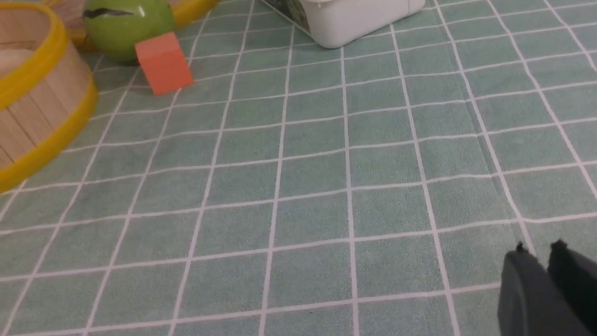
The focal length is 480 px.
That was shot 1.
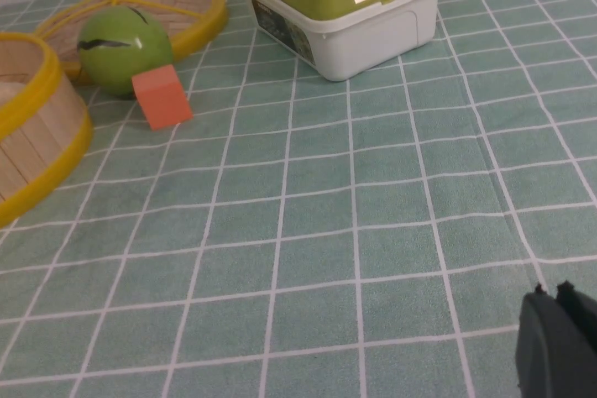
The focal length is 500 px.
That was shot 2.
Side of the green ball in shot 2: left.
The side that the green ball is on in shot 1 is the left.
